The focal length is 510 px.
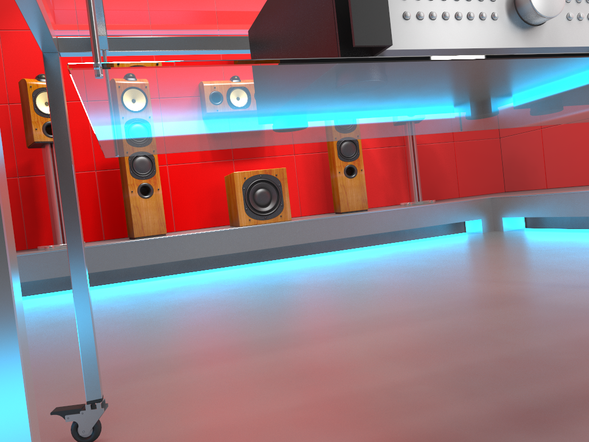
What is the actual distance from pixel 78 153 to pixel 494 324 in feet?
10.4

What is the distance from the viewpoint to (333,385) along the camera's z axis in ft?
3.29

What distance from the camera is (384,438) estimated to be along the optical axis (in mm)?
762

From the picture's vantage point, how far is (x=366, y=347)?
122 cm

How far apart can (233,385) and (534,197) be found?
2866mm

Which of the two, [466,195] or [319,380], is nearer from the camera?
[319,380]

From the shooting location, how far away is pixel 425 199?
14.6 ft

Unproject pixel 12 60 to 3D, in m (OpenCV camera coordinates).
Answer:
(-1.92, -1.10, 3.48)

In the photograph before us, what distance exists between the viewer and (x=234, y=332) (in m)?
1.53

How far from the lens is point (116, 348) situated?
1491mm

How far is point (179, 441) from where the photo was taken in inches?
32.6

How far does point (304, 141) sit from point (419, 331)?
64 cm

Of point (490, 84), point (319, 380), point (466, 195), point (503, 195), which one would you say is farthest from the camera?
point (466, 195)

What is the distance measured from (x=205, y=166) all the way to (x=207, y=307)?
81.1 inches

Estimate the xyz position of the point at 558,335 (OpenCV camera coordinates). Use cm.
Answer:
(60, 26, 115)

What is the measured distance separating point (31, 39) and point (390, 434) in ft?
12.2

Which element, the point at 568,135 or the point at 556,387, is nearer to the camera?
the point at 556,387

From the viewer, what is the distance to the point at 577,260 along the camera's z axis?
6.92 ft

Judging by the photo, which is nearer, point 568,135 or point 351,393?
point 351,393

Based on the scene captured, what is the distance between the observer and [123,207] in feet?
12.1

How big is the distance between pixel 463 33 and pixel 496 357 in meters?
0.77

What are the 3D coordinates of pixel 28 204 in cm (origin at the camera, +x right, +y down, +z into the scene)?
(-183, -11, 351)

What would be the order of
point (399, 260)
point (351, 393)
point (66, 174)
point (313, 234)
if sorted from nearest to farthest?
point (66, 174), point (351, 393), point (399, 260), point (313, 234)
